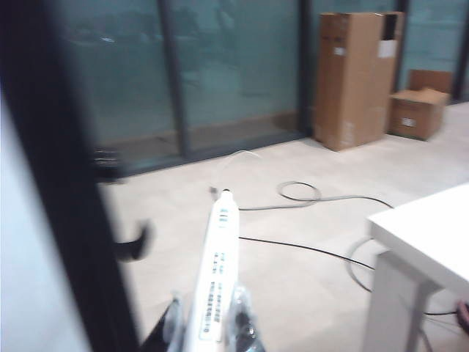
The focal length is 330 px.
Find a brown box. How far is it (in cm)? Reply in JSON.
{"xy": [359, 45], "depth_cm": 220.2}
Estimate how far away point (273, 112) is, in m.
2.596
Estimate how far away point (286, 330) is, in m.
1.122
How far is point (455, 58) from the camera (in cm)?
310.1
